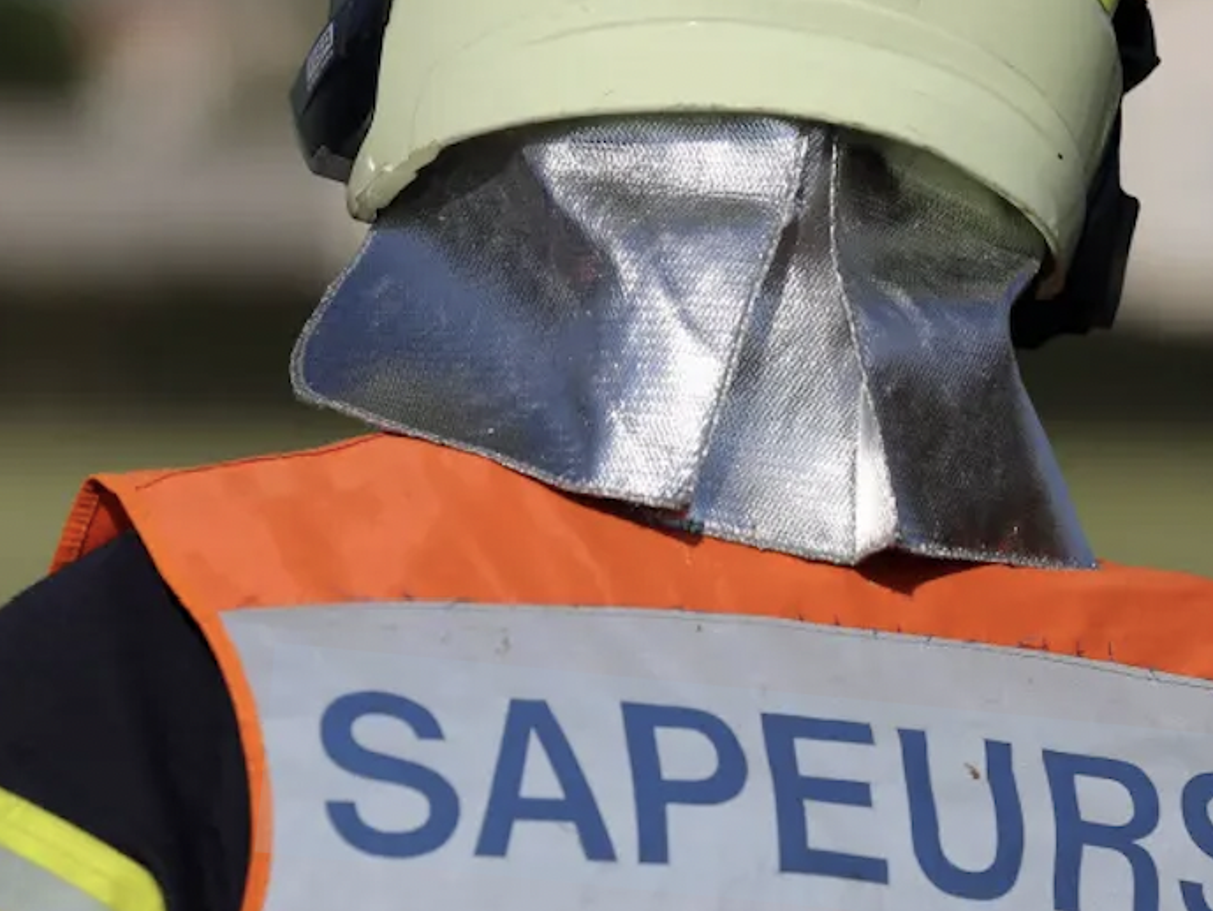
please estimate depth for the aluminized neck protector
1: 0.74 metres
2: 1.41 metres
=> 2: 1.41 metres
